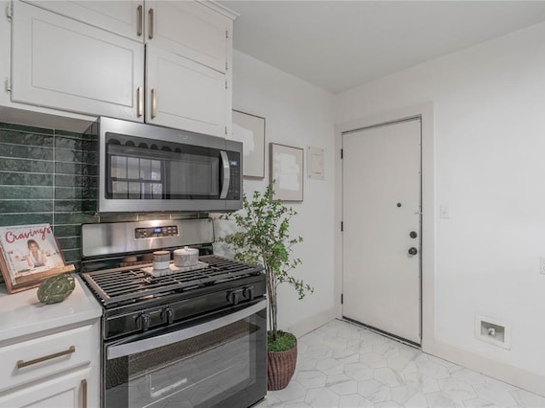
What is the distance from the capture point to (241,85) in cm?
232

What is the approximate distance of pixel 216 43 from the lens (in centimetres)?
174

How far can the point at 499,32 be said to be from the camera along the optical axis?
2049 millimetres

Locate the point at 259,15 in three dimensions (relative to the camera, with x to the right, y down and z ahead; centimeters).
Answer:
(-8, -121, 186)

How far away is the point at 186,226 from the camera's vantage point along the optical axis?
6.15 feet

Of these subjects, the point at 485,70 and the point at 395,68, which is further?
the point at 395,68

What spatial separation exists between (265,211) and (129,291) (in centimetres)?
129

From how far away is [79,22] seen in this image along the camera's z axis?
1.27m

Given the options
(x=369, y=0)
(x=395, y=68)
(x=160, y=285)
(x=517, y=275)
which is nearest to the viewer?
(x=160, y=285)

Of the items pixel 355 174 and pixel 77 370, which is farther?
pixel 355 174

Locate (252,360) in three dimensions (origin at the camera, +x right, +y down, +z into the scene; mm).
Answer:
(-109, 864, 1598)

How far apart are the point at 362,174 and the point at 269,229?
1.41 meters

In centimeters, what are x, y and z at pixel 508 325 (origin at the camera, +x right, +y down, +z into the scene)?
(168, 87, 207)

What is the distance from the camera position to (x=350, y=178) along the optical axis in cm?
304

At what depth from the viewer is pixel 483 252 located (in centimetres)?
219

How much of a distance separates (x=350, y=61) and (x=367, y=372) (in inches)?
98.0

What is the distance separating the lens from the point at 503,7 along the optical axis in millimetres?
1780

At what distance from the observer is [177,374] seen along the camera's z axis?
127 centimetres

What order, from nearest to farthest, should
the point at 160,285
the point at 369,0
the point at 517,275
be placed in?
1. the point at 160,285
2. the point at 369,0
3. the point at 517,275

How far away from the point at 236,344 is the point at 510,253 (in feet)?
6.56

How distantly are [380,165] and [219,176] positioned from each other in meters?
1.77

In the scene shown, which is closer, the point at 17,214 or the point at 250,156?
the point at 17,214

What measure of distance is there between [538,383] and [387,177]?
5.89 ft
